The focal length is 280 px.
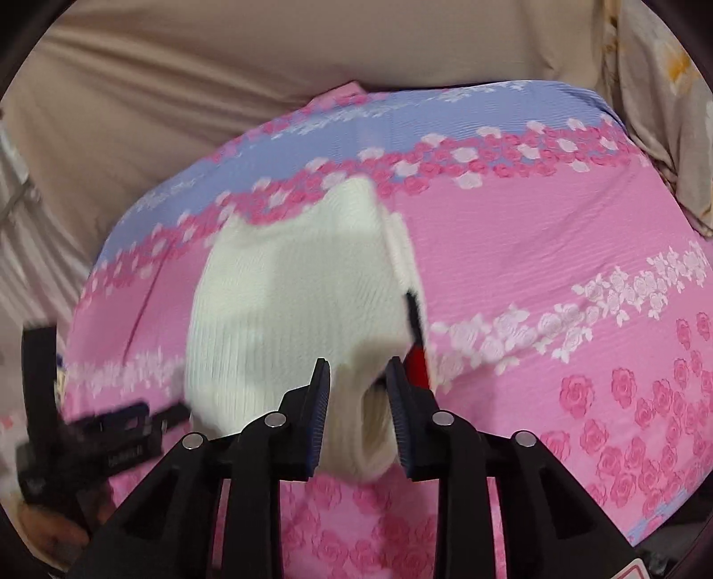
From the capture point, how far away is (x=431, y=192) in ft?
1.085

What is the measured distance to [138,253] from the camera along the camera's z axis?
492mm

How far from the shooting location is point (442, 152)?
36.3 cm

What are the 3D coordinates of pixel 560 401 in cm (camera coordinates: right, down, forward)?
(18.0, 9.0, 18.5)

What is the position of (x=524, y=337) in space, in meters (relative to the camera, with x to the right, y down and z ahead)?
(0.154, 0.035, 0.221)

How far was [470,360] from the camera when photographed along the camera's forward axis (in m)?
0.227

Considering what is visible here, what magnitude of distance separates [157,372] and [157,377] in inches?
0.41

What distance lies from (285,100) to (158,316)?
0.551m

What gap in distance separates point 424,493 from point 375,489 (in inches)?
1.65

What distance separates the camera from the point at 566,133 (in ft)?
1.059

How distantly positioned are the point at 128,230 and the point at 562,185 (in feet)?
3.155

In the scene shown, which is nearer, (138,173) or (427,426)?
(427,426)

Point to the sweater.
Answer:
(294, 303)

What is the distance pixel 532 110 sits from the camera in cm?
35.1

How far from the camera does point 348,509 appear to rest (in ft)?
0.628

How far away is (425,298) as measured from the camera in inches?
10.44

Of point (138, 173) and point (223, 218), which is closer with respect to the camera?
point (223, 218)

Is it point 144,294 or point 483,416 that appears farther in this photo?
point 144,294
